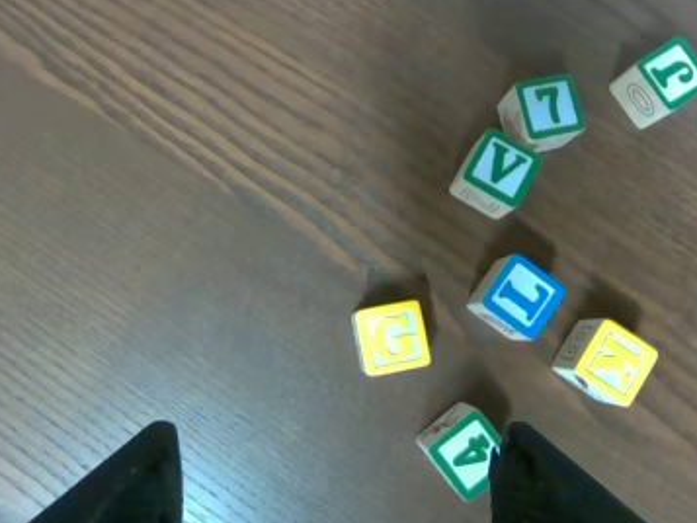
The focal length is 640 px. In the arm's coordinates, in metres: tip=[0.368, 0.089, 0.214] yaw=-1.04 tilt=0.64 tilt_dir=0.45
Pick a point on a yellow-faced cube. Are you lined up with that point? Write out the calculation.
Yellow-faced cube: pixel (391, 338)
Spot straight below the gripper: (303, 382)
Error right in the picture ≈ 0.039 m
Error up in the picture ≈ 0.021 m
Picture right, in the arm's axes = (cos(yaw), sin(yaw)) = (cos(-1.04), sin(-1.04)) = (0.506, -0.862)
Picture up, in the arm's axes = (-sin(yaw), cos(yaw)) = (0.862, 0.506)
Move = error right * picture right + error up * picture up = 0.039 * (0.506, -0.862) + 0.021 * (0.862, 0.506) = (0.038, -0.023) m
New position = tip + move = (0.368, 0.089) + (0.038, -0.023) = (0.406, 0.066) m
Length of the move = sqrt(0.038^2 + (-0.023)^2) = 0.044 m
Lined up (within 0.02 m)? 0.044 >= 0.02, so no
